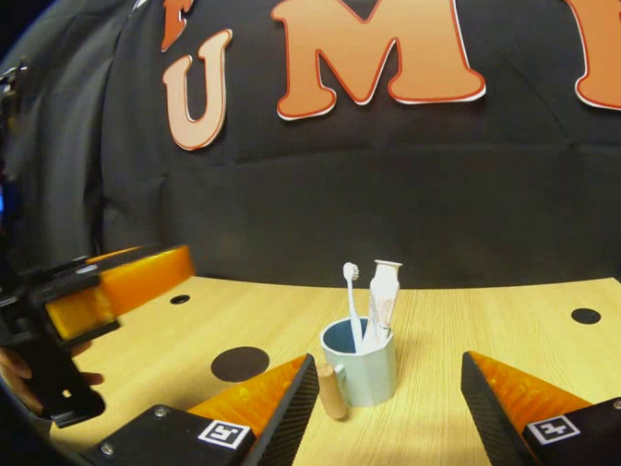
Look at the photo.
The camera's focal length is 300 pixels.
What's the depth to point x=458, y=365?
31.7 cm
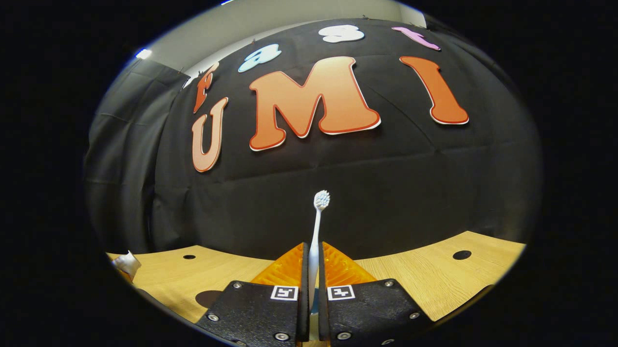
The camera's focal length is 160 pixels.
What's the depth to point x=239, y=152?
44.4 cm
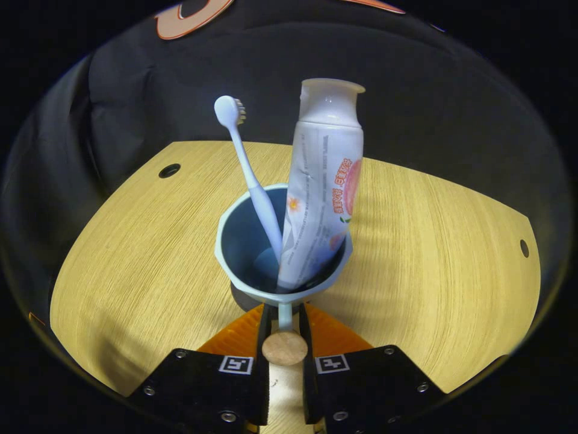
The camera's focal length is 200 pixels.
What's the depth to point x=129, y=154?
44.2 cm
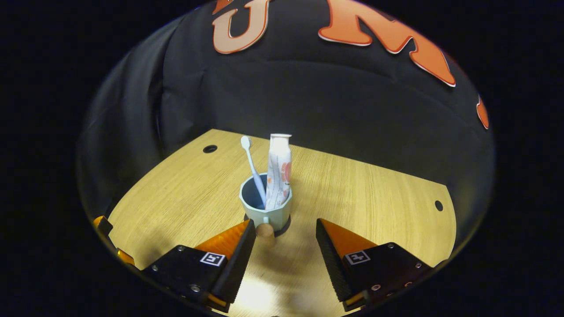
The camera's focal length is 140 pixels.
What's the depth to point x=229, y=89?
41.1 cm
